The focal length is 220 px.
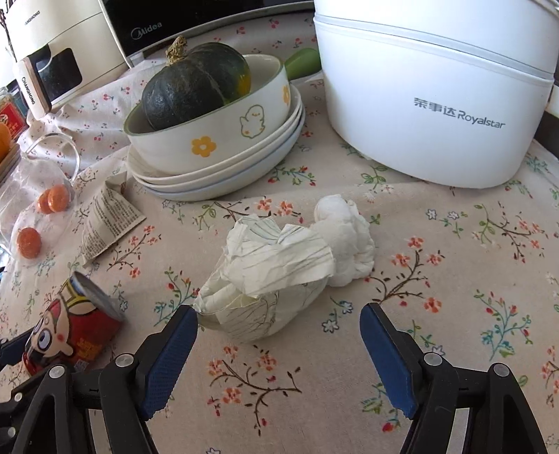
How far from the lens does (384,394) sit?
0.104 metres

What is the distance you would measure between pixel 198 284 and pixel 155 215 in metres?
0.088

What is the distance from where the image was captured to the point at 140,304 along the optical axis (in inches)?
6.24

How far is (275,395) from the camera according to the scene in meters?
0.115

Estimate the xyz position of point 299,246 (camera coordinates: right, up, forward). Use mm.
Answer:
(8, -4, 95)

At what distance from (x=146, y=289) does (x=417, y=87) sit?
0.227 meters

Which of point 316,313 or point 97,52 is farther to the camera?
point 97,52

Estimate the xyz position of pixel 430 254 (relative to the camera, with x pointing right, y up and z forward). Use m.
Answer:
(0.099, -0.013, 0.144)

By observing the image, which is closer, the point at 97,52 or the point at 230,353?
the point at 230,353

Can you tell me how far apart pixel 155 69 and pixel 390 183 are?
0.326 meters

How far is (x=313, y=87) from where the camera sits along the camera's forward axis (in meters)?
0.280

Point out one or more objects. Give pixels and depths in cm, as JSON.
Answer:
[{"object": "can", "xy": [73, 332], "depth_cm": 11.0}, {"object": "crumpled white paper wad", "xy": [283, 269], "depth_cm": 9.5}, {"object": "white Royalstar pot", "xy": [430, 87], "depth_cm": 11.1}]

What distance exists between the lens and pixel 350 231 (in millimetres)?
130

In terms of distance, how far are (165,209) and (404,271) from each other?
19.5 centimetres

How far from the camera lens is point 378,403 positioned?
0.102 metres

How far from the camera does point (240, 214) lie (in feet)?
0.614

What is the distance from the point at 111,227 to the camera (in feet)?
0.654
